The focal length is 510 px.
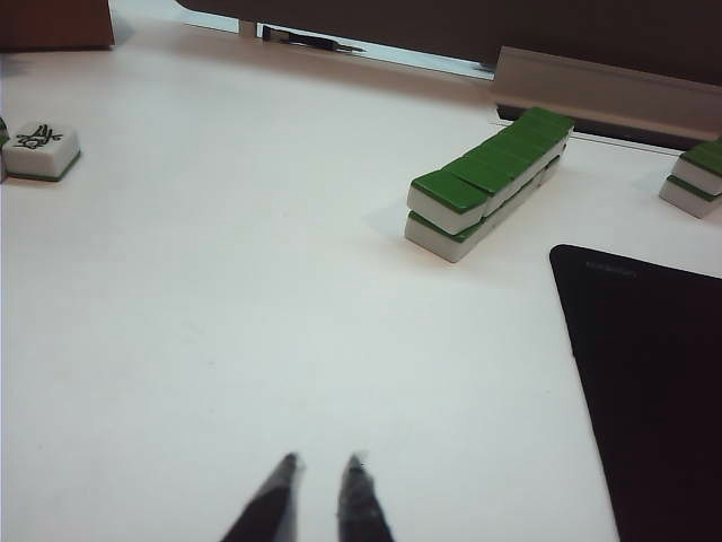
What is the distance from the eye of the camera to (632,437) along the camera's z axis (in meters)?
0.257

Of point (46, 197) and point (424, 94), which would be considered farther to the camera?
point (424, 94)

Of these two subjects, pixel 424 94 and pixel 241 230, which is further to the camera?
pixel 424 94

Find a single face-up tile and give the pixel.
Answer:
(42, 148)

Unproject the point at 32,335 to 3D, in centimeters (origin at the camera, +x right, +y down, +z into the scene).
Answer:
(-16.5, 3.1, 25.1)

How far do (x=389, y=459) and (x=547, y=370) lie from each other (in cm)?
11.1

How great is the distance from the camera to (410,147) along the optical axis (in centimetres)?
48.9

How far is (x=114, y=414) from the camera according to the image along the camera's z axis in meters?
0.225

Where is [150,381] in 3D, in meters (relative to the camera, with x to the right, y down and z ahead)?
(-0.103, 0.051, 0.241)

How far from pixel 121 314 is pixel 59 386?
0.050 metres

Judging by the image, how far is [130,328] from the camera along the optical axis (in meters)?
0.265

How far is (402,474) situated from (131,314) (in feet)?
0.531

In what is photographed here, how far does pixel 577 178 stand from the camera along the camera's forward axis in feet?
1.624

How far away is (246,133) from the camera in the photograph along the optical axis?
45.6 centimetres

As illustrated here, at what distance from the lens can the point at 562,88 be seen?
64.6cm

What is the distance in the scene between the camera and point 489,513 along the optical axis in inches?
8.56

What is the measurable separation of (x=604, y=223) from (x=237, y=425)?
347mm
